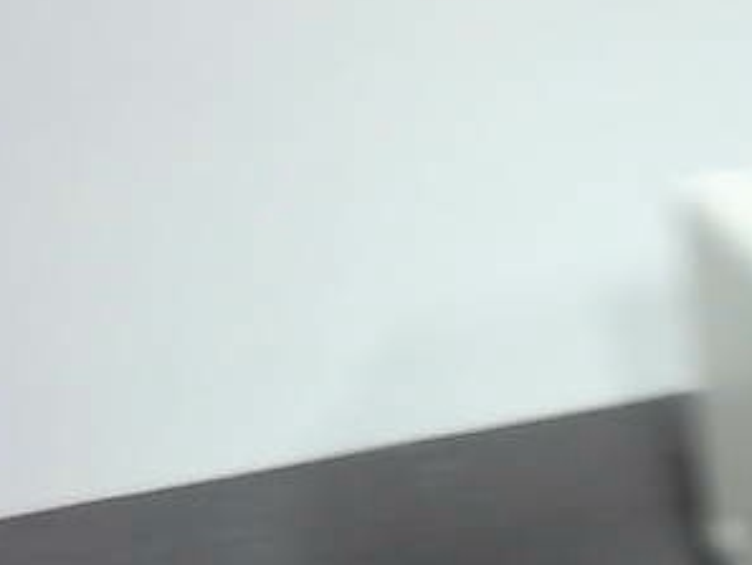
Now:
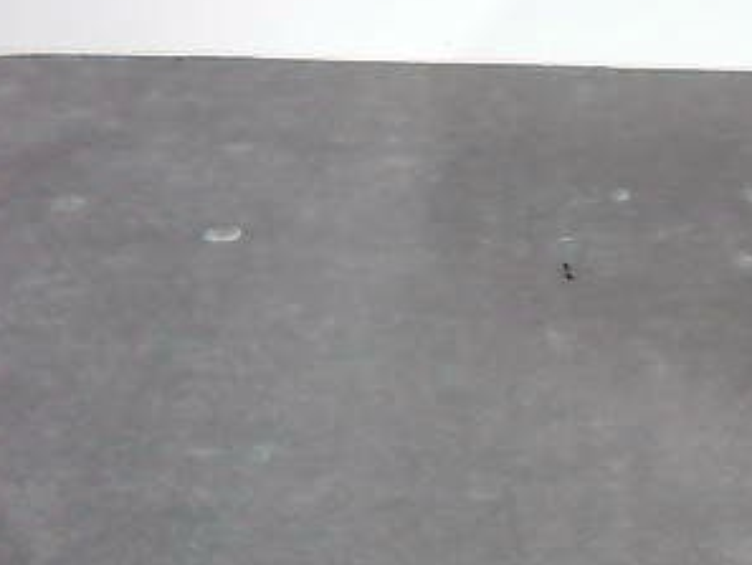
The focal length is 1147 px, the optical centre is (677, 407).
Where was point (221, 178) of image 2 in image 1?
out of view
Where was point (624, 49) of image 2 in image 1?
[470, 416]
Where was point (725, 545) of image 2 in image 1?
out of view
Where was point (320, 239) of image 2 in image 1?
out of view
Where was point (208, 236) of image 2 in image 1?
out of view
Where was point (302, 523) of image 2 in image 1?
out of view
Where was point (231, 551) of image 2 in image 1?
out of view
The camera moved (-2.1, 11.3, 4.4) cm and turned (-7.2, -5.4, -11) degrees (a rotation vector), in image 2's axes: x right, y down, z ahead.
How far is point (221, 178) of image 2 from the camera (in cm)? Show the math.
In image 1: out of view, so can't triangulate
Estimated depth ≈ 53.5 cm
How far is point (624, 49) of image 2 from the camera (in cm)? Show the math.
In image 1: (470, 416)
Lens distortion: small
With the camera's turn undone = (470, 416) rotated by (7.2, 5.4, 11) degrees = (594, 243)
Parallax in y = 243 - 49 = 194 px
Pixels from centre = 243 - 407 = -164 px
Depth = (focal length × move down - pixels from centre × move ahead) / parallax = (1147 × 11.3 - (-164) × 4.4) / 194 = (12961.1 - (-721.6)) / 194 = 13682.7 / 194 = 70.5 cm
